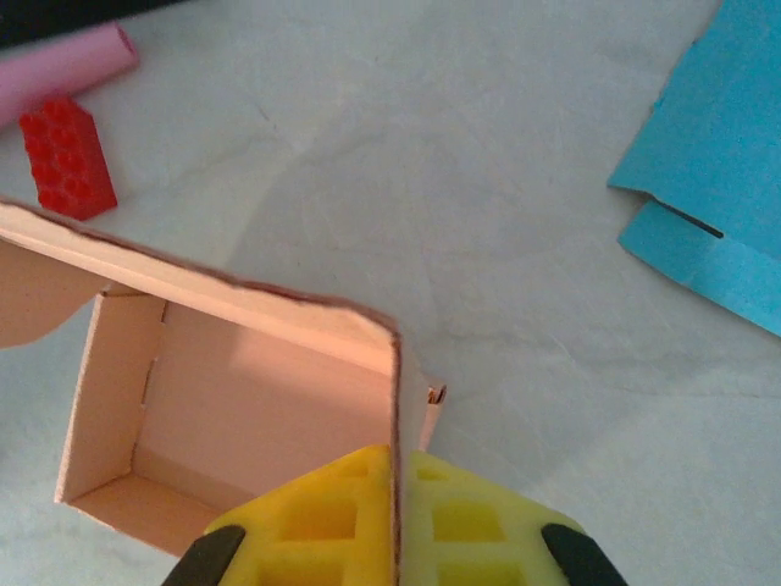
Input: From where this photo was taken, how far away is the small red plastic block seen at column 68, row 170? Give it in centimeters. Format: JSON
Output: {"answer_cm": 25.8}
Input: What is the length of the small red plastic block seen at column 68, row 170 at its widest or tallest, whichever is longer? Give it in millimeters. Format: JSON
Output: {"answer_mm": 66}
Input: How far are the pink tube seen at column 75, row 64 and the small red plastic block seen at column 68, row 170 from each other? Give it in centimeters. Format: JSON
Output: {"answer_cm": 6.3}
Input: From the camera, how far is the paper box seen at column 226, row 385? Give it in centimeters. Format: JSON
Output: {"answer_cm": 22.5}
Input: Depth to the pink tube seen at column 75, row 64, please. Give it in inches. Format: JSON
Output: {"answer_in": 10.5}
